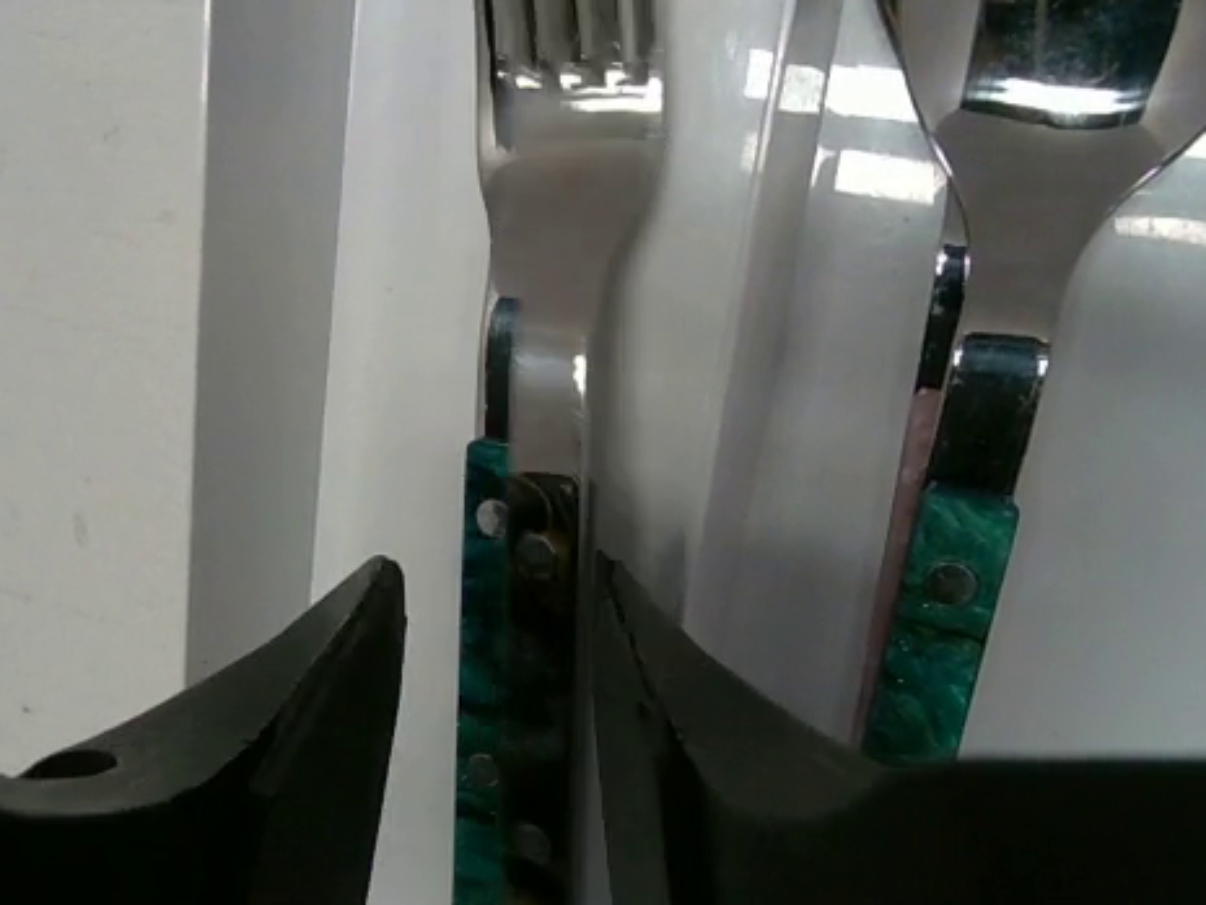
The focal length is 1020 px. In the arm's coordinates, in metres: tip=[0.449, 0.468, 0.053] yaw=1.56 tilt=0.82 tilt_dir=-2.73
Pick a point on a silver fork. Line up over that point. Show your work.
Silver fork: at (571, 125)
Where the gripper would land: (528, 567)
Error right in the picture ≈ 0.005 m
Error up in the picture ≈ 0.067 m
Picture right, in the arm's axes = (cos(yaw), sin(yaw)) = (cos(1.56), sin(1.56)) = (0.011, 1.000)
Picture up, in the arm's axes = (-sin(yaw), cos(yaw)) = (-1.000, 0.011)
Move = error right * picture right + error up * picture up = 0.005 * (0.011, 1.000) + 0.067 * (-1.000, 0.011) = (-0.067, 0.006) m
New position = tip + move = (0.449, 0.468) + (-0.067, 0.006) = (0.382, 0.474) m
Distance to move = sqrt((-0.067)^2 + 0.006^2) = 0.067 m
Lined up already (within 0.02 m)? 0.067 >= 0.02, so no
